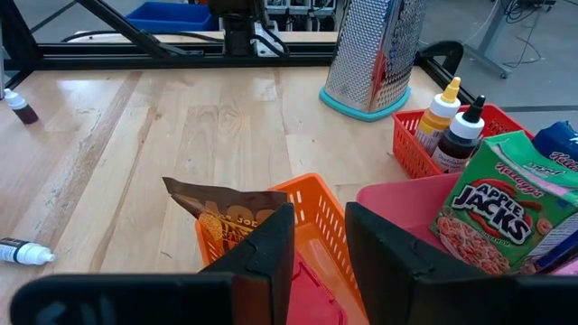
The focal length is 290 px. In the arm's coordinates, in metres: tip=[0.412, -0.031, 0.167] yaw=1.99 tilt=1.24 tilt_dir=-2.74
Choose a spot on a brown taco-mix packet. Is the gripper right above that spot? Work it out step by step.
Brown taco-mix packet: at (229, 211)
Spot straight below the gripper: (305, 311)
Offset right in the picture: about -0.047 m
Offset up in the picture: about 0.047 m
Picture right, in the arm's axes = (cos(yaw), sin(yaw)) = (cos(1.99), sin(1.99)) = (-0.407, 0.913)
Picture up, in the arm's axes = (-sin(yaw), cos(yaw)) = (-0.913, -0.407)
Move = offset right * picture right + offset up * picture up = -0.047 * (-0.407, 0.913) + 0.047 * (-0.913, -0.407) = (-0.024, -0.062) m
New position = tip + move = (0.412, -0.031) + (-0.024, -0.062) = (0.388, -0.093) m
Distance to move = sqrt((-0.024)^2 + (-0.062)^2) = 0.066 m
Lined up (within 0.02 m)? 0.066 >= 0.02, so no
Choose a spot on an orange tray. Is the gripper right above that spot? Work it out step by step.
Orange tray: at (320, 215)
Spot straight below the gripper: (305, 311)
Offset right in the picture: about 0.020 m
Offset up in the picture: about 0.106 m
Picture right, in the arm's axes = (cos(yaw), sin(yaw)) = (cos(1.99), sin(1.99)) = (-0.407, 0.913)
Picture up, in the arm's axes = (-sin(yaw), cos(yaw)) = (-0.913, -0.407)
Move = offset right * picture right + offset up * picture up = 0.020 * (-0.407, 0.913) + 0.106 * (-0.913, -0.407) = (-0.105, -0.025) m
New position = tip + move = (0.412, -0.031) + (-0.105, -0.025) = (0.307, -0.056) m
Distance to move = sqrt((-0.105)^2 + (-0.025)^2) = 0.108 m
Lined up (within 0.02 m)? 0.108 >= 0.02, so no
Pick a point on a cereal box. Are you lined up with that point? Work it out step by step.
Cereal box: at (507, 218)
Spot straight below the gripper: (305, 311)
Offset right in the picture: about 0.158 m
Offset up in the picture: about 0.073 m
Picture right, in the arm's axes = (cos(yaw), sin(yaw)) = (cos(1.99), sin(1.99)) = (-0.407, 0.913)
Picture up, in the arm's axes = (-sin(yaw), cos(yaw)) = (-0.913, -0.407)
Move = offset right * picture right + offset up * picture up = 0.158 * (-0.407, 0.913) + 0.073 * (-0.913, -0.407) = (-0.131, 0.115) m
New position = tip + move = (0.412, -0.031) + (-0.131, 0.115) = (0.281, 0.084) m
Distance to move = sqrt((-0.131)^2 + 0.115^2) = 0.174 m
Lined up (within 0.02 m)? 0.174 >= 0.02, so no
